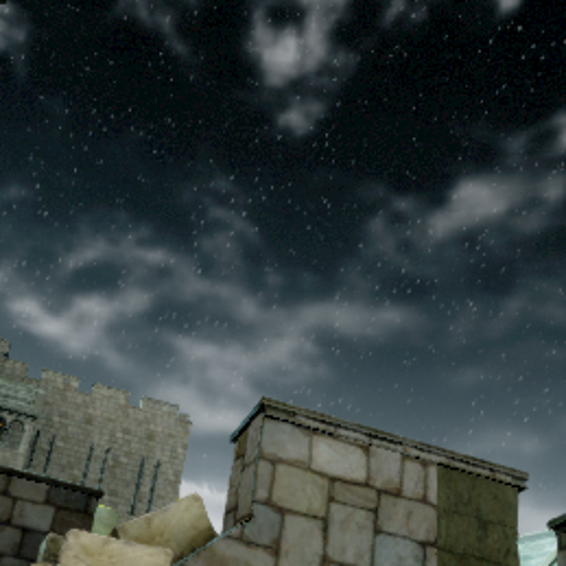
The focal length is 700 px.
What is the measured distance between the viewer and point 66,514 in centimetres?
746

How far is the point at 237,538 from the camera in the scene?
464 centimetres

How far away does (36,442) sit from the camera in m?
42.0

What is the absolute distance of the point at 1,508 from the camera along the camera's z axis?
7.19 metres

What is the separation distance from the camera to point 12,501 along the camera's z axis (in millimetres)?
7276

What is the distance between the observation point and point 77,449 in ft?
128

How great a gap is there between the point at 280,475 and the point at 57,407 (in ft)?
124

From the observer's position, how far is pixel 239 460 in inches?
212

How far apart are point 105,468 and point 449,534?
3709 cm

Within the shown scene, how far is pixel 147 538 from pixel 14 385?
1484 inches

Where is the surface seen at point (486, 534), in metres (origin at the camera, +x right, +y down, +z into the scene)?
(1.57, 2.01, 5.53)

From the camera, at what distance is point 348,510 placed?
16.8 ft

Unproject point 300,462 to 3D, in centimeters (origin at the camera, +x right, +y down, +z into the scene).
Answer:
(11, 136, 514)

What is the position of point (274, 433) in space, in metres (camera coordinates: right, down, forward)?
(-0.09, 1.16, 5.17)

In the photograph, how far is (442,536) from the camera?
5.34 metres
